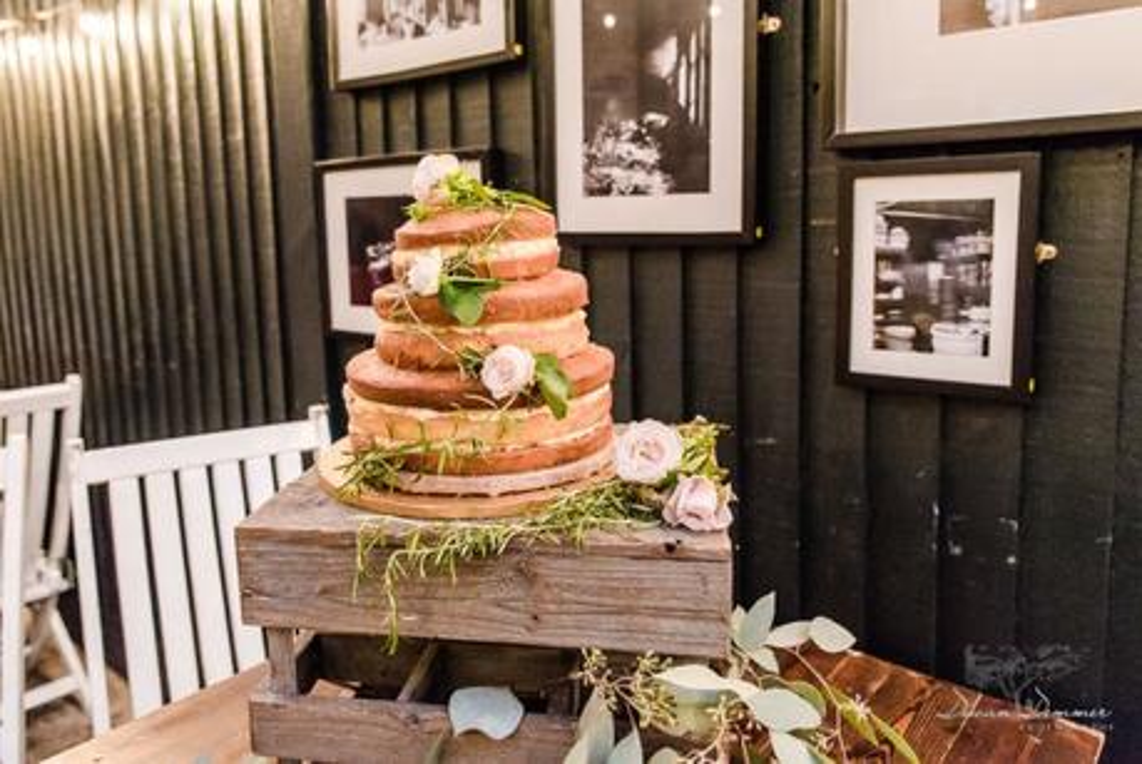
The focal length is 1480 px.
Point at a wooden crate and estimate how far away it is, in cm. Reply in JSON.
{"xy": [491, 593], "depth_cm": 141.1}
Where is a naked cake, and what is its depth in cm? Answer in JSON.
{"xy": [476, 357], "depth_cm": 143.3}
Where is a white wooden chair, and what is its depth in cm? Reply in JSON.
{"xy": [177, 553], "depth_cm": 229.4}
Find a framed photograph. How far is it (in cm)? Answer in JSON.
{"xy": [939, 274], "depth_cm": 190.6}
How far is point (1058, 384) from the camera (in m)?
1.841
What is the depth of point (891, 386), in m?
1.964
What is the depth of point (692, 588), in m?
1.371
